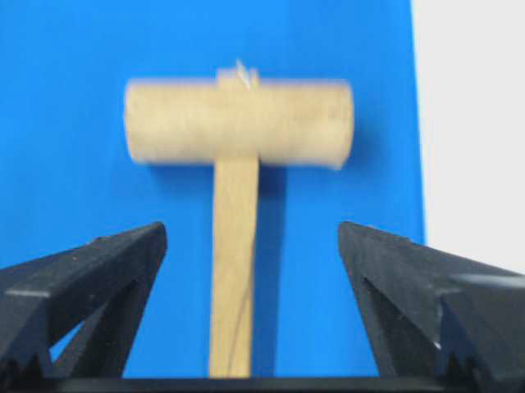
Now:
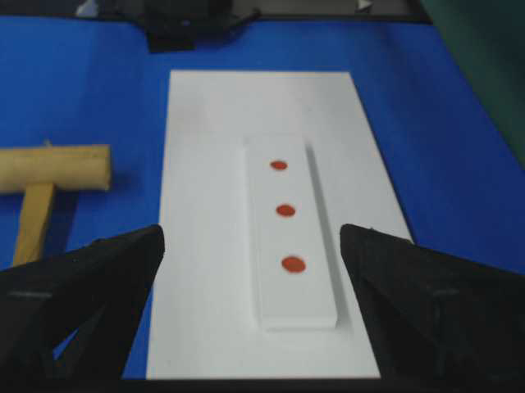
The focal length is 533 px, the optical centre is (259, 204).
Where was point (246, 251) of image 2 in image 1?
out of view
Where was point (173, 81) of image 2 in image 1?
out of view
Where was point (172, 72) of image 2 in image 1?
out of view
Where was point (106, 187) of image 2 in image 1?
[338, 164]
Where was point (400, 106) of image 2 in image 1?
out of view
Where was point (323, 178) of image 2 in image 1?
out of view
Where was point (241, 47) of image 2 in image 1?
out of view
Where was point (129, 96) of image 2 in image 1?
out of view
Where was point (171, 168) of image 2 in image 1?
[435, 122]
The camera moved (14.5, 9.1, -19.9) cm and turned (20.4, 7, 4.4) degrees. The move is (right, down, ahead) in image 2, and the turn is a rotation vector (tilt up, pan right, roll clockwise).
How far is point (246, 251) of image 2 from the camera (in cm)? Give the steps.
In image 1: out of view, so can't triangulate
Depth by eye ≈ 43.8 cm
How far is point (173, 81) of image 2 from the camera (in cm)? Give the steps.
In image 1: out of view, so can't triangulate
Depth by eye ≈ 60.9 cm
